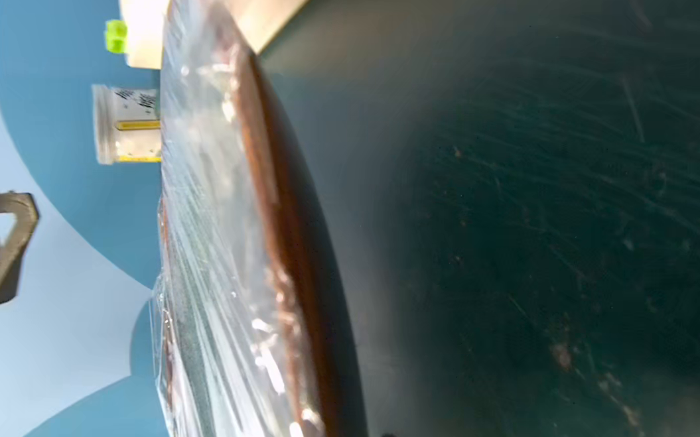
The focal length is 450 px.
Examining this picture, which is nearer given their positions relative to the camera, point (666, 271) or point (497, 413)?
point (666, 271)

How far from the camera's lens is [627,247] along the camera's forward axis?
0.107 meters

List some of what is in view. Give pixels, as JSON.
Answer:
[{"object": "brown underside", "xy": [296, 258]}]

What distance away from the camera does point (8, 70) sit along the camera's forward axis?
2.098 feet

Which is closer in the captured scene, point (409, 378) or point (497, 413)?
point (497, 413)

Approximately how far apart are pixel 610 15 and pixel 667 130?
0.029 metres

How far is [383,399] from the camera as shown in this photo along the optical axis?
0.649 ft

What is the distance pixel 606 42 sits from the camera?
108mm

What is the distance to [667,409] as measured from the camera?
101mm

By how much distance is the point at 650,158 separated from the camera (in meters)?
0.101

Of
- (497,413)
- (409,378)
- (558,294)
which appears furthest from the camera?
(409,378)

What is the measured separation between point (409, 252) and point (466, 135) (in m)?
0.050

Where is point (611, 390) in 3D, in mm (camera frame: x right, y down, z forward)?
(66, 41, 112)

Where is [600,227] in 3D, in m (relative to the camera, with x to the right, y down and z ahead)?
(0.062, 0.002, 0.112)

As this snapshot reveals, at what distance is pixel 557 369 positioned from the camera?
0.125m

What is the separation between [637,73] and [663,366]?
62 millimetres

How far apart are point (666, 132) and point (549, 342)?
5.9cm

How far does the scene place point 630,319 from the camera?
10.7 cm
